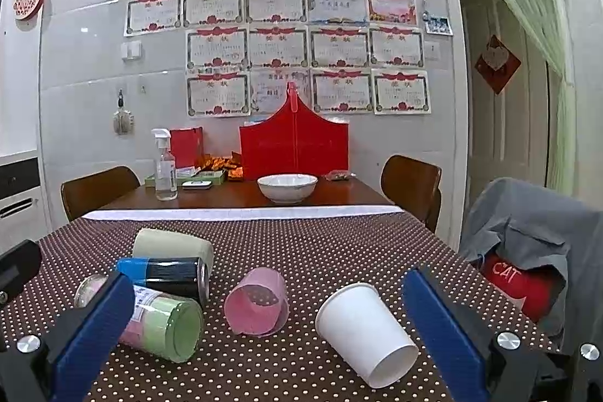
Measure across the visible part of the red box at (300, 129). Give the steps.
Physical size ≈ 41.7 cm
Opposite edges: (239, 133), (348, 126)
Size in pixels = √((348 − 239)² + (133 − 126)²) = 109 px
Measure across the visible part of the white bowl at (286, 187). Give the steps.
Physical size ≈ 14.5 cm
Opposite edges: (259, 189), (314, 189)
Size in pixels = 314 − 259 = 55 px
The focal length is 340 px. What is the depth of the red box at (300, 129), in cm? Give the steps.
Distance = focal length × physical size ÷ size in pixels = 340 × 41.7 ÷ 109 = 130.1 cm
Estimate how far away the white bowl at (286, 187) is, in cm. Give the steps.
Distance = focal length × physical size ÷ size in pixels = 340 × 14.5 ÷ 55 = 89.6 cm
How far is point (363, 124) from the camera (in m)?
1.436
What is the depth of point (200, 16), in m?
1.374
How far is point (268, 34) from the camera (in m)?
1.383
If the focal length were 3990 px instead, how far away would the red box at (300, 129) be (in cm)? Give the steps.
Distance = focal length × physical size ÷ size in pixels = 3990 × 41.7 ÷ 109 = 1526.4 cm
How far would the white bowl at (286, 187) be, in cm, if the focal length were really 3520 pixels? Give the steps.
Distance = focal length × physical size ÷ size in pixels = 3520 × 14.5 ÷ 55 = 928.0 cm
